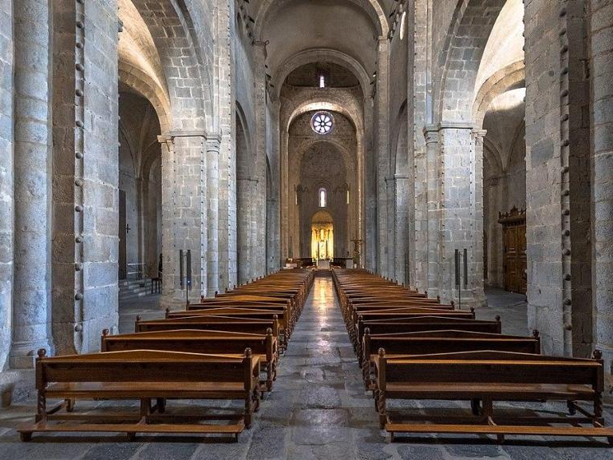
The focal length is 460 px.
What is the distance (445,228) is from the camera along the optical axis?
11.4m

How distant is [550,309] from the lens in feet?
17.1

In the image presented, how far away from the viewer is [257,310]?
6.17 meters

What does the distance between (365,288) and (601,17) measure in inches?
237

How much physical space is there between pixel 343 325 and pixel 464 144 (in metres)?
5.77

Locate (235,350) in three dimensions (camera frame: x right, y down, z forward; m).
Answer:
(-0.65, 1.11, 4.25)

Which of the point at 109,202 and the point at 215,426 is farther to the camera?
the point at 109,202

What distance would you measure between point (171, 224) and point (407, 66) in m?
8.68

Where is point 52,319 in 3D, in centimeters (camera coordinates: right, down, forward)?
(-266, 93, 490)

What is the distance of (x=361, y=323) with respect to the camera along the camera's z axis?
5.03 meters

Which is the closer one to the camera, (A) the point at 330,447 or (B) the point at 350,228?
(A) the point at 330,447

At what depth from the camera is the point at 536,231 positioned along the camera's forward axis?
18.3 feet

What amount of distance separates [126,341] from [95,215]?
67.7 inches

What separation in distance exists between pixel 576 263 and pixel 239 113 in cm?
1349

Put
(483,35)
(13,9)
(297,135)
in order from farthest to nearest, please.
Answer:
(297,135)
(483,35)
(13,9)

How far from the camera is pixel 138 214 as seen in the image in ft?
73.2

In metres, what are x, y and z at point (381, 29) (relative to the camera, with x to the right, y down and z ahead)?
(3.16, -8.43, 19.30)

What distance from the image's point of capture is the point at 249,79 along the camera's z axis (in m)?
19.0

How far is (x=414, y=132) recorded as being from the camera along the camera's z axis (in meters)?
12.4

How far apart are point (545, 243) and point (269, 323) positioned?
132 inches

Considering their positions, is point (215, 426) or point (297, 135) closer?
point (215, 426)

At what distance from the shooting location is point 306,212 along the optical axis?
122 ft

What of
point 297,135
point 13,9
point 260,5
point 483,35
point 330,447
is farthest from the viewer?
point 297,135
